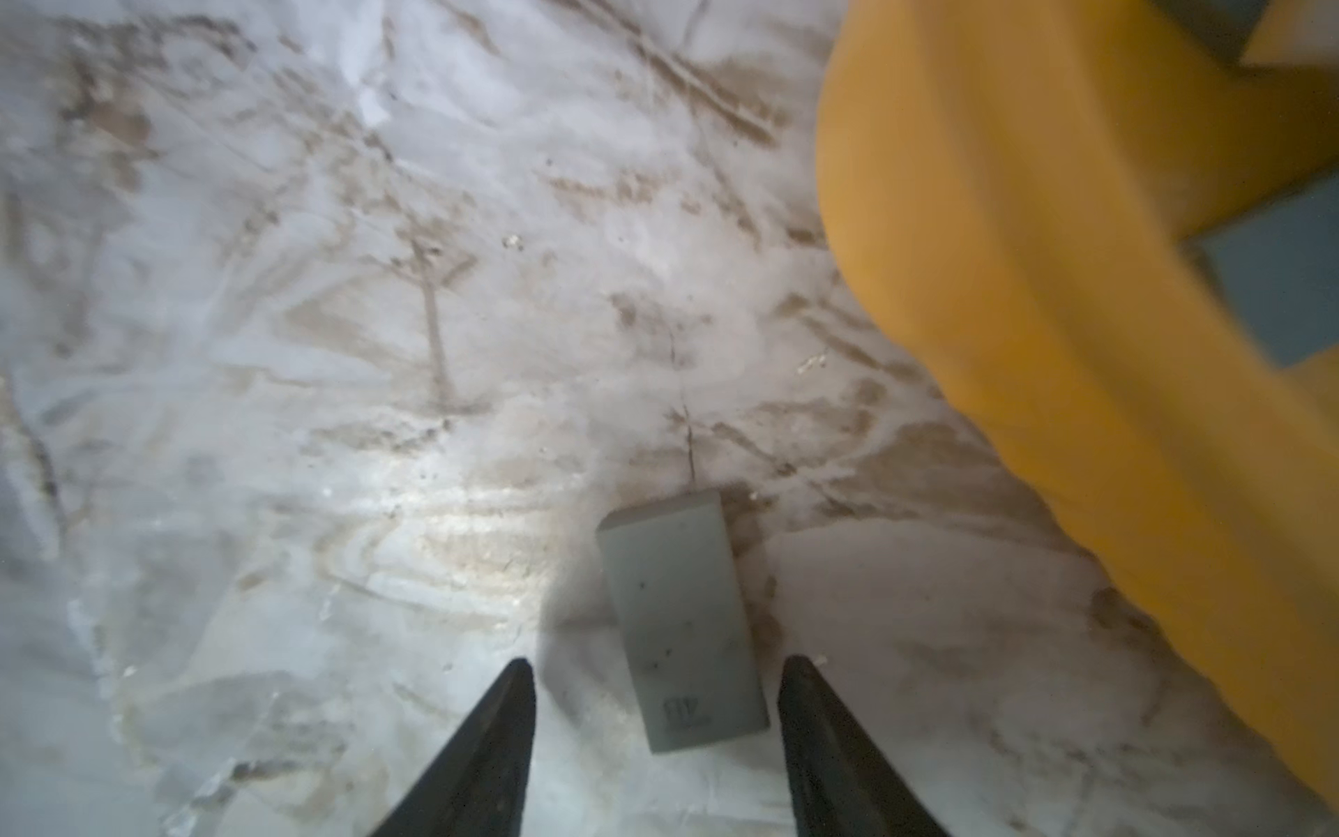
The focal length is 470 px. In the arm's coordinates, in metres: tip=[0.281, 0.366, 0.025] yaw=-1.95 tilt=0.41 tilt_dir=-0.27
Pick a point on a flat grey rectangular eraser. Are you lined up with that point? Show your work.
Flat grey rectangular eraser: pixel (677, 612)
Going straight down, the gripper lands at: (663, 684)
Gap right in the image ≈ 0.003 m
Gap up in the image ≈ 0.016 m
Image right, in the arm's axes = (cos(yaw), sin(yaw)) = (cos(-1.95), sin(-1.95)) = (-0.370, -0.929)
Image up, in the arm's axes = (-sin(yaw), cos(yaw)) = (0.929, -0.370)
Move = gap right * image right + gap up * image up = 0.003 * (-0.370, -0.929) + 0.016 * (0.929, -0.370) = (0.014, -0.009) m
Goal = tip + move = (0.281, 0.366) + (0.014, -0.009) = (0.295, 0.357) m
Length of the move = sqrt(0.014^2 + (-0.009)^2) = 0.017 m
Lined up (within 0.02 m)? 0.017 < 0.02, so yes
